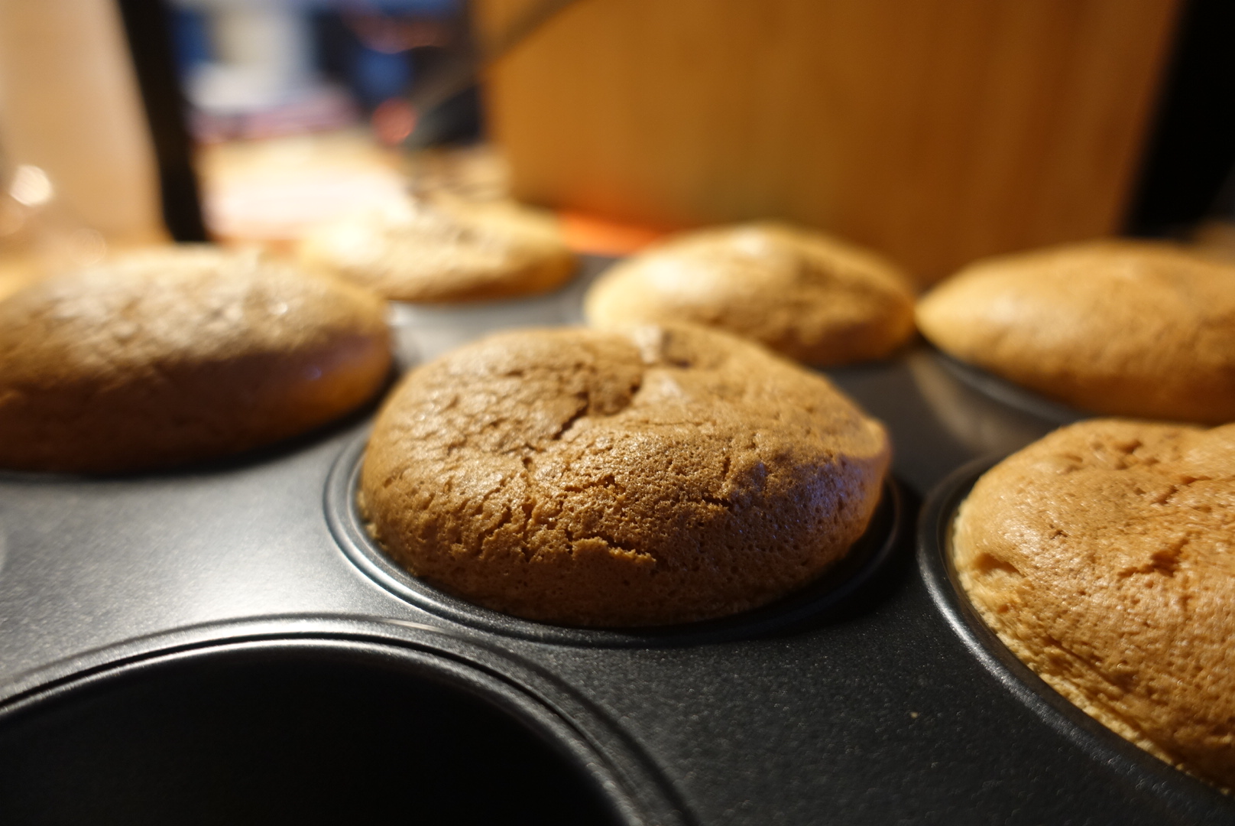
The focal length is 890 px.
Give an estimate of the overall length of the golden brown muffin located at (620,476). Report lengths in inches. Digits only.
2.7
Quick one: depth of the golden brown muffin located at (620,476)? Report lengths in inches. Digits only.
4.4
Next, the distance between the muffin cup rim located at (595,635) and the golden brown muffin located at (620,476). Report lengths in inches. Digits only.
0.8
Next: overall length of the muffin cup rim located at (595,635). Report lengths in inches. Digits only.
2.7
